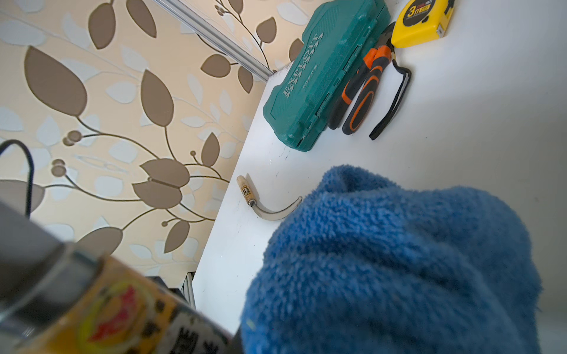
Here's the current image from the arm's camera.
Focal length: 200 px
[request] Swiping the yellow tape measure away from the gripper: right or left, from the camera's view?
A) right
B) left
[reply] A) right
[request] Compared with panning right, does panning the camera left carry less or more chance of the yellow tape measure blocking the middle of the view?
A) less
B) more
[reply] A) less
